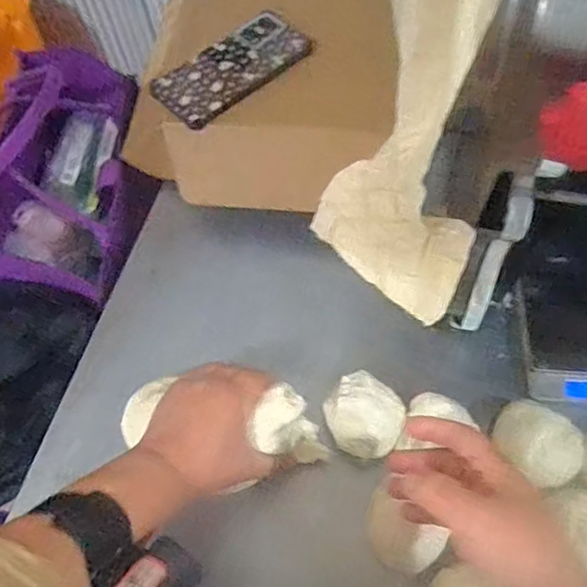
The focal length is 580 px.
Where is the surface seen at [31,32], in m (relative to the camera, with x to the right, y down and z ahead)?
(-0.437, -0.435, 0.968)

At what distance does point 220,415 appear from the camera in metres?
0.43

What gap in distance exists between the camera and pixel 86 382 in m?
0.56

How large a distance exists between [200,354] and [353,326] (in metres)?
0.16

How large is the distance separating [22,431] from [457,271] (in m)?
0.51

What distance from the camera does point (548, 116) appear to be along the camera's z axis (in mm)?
268

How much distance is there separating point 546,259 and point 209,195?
1.163 feet

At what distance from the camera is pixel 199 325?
0.58 meters

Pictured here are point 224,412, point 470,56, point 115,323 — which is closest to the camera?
point 470,56

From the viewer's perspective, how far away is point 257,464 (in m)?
0.45

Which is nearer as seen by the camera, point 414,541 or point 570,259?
point 414,541

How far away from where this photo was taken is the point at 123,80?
81.2cm

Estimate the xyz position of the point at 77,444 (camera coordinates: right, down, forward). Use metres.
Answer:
(-0.197, 0.138, 0.528)

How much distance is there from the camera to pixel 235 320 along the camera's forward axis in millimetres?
590

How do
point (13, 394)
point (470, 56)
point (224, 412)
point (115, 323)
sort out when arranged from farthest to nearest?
point (13, 394), point (115, 323), point (224, 412), point (470, 56)

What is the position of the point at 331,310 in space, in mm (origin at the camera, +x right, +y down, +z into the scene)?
(39, 17, 579)

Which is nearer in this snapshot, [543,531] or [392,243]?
[543,531]

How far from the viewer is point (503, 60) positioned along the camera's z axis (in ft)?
1.04

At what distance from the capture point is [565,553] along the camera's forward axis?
0.30m

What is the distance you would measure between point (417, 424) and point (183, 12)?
581 mm

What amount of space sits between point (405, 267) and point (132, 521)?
10.49 inches

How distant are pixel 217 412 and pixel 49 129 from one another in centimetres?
53.7

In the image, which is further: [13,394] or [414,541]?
[13,394]
